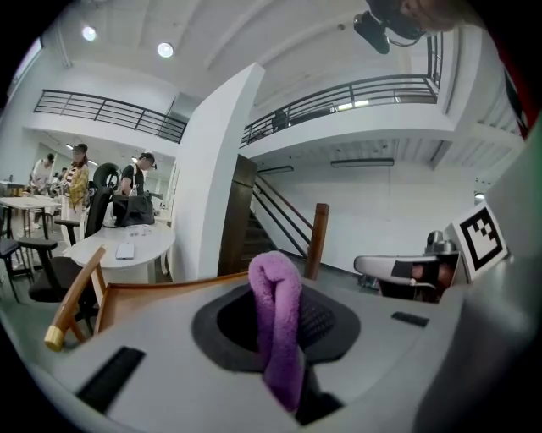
I want to know how far pixel (279, 117) is from the camera.

Measured from the camera, pixel (279, 117) is 8.8 feet away.

What's the range from the camera to pixel (273, 163)?

The distance from the camera to pixel (273, 163) is 11.4 feet.

Estimate the real-world distance between pixel (287, 191) and pixel (356, 179).

The 3D distance between pixel (287, 191) and pixel (356, 179) comes to 5.8 feet.

How far does pixel (273, 163) sit from pixel (203, 202)?

The distance from pixel (203, 202) to pixel (273, 163) is 10.7 feet.

How far into the scene is pixel (356, 179), counting from the camera?

Looking through the camera, pixel (356, 179) is about 7.9 feet away.

Which is the far one, pixel (379, 226) or pixel (287, 191)?

Of pixel (379, 226) and pixel (287, 191), the one farther from the camera is pixel (287, 191).

